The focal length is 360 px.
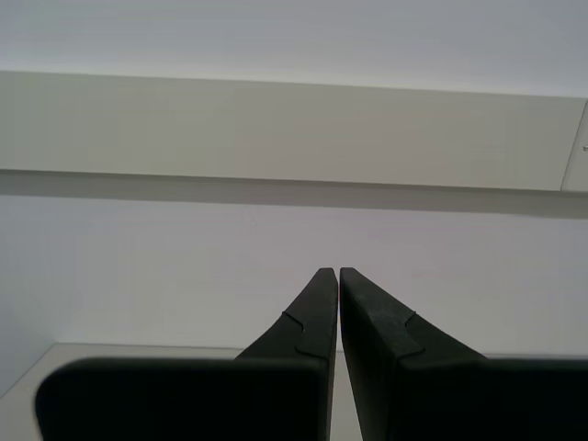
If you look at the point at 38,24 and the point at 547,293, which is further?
the point at 547,293

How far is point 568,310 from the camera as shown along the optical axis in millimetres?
586

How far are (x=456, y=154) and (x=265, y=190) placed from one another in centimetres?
24.2

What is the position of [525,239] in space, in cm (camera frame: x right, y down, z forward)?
(33.6, 1.7, 53.5)

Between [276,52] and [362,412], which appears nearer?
[362,412]

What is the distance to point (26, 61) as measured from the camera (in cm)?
39.4

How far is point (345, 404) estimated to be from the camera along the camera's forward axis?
0.498 meters

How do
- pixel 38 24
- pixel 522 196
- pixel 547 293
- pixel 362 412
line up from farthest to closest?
pixel 547 293 > pixel 522 196 > pixel 38 24 > pixel 362 412

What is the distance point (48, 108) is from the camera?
15.04 inches

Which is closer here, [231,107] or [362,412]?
[362,412]

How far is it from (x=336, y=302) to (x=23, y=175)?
50.3 centimetres

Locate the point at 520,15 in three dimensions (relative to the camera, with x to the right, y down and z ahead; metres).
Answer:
(0.260, -0.253, 0.420)

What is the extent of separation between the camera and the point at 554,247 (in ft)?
1.785

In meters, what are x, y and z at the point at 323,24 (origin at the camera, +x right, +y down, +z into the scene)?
(0.026, -0.233, 0.407)

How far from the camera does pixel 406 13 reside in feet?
1.347

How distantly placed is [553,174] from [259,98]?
0.384 meters

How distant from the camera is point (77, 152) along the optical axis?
40.1 centimetres

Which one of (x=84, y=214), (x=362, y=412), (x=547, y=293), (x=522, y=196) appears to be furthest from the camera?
(x=547, y=293)

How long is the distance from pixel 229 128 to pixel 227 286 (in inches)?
8.94

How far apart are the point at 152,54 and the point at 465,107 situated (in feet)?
1.194

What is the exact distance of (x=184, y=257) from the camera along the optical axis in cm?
49.6

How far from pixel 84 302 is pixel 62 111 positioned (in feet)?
0.874

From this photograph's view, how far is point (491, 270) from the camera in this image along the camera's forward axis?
0.547 m
